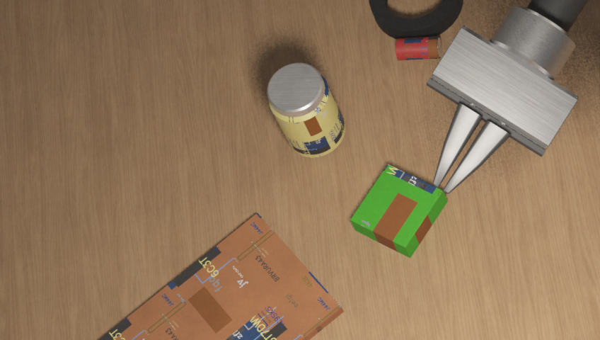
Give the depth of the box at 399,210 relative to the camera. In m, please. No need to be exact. 2.1 meters
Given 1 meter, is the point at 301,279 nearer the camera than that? No
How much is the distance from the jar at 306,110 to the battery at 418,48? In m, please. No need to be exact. 0.2 meters
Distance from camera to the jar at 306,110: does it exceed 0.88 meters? Yes
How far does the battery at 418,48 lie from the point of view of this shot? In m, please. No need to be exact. 2.2 meters
